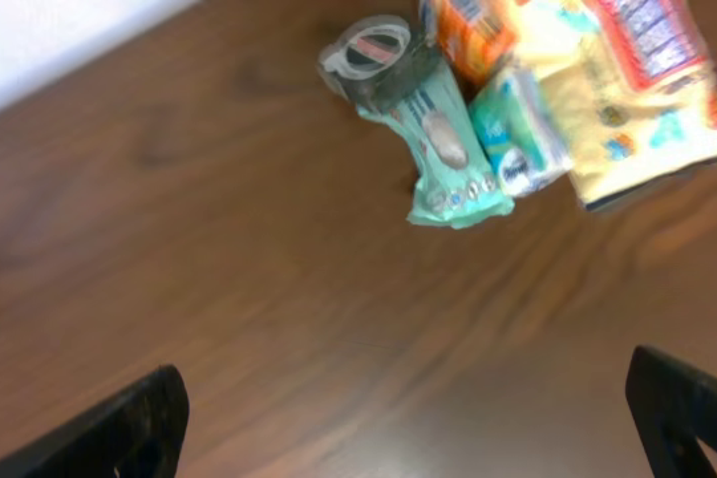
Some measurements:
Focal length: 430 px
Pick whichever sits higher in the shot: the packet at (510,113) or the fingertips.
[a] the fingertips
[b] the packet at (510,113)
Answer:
[b]
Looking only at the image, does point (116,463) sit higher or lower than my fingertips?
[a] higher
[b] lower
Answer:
[b]
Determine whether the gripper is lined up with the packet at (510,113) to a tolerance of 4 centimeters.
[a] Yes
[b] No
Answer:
[b]
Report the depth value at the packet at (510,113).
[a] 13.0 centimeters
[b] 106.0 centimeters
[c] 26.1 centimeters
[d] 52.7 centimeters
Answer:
[c]
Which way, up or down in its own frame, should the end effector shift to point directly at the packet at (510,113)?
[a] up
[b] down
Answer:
[a]
